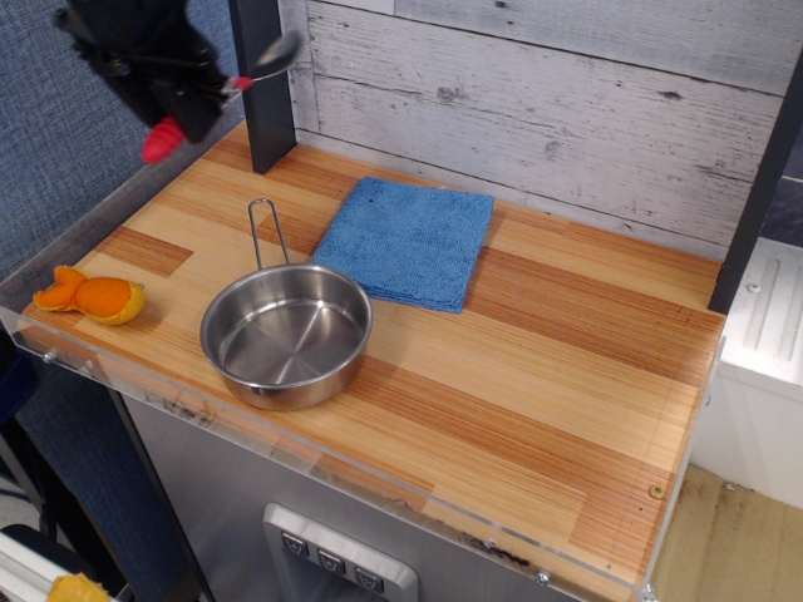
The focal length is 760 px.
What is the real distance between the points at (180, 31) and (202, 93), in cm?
3.0
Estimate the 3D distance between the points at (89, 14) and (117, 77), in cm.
4.7
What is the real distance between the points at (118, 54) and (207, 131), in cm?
6.5
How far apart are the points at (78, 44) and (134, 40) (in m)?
0.065
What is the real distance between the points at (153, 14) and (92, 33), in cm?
3.1
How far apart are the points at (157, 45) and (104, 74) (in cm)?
4.4
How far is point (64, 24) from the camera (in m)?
0.382
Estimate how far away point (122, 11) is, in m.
0.343
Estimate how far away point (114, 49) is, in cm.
36.6
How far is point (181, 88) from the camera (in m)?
0.375
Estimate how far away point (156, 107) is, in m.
0.422
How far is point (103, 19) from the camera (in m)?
0.344
